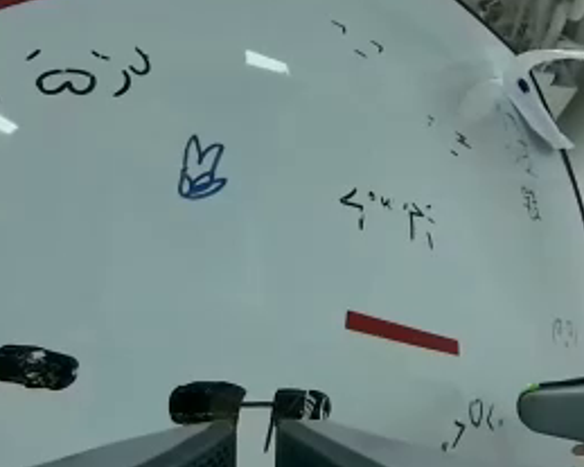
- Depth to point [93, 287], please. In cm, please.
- 12.1 cm
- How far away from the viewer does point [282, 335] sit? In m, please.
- 0.159 m
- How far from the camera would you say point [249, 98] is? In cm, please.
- 19.7 cm
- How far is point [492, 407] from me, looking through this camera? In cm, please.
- 23.1 cm
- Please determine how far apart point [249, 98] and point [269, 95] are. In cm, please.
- 1.5 cm
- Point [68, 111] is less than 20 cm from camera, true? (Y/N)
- Y
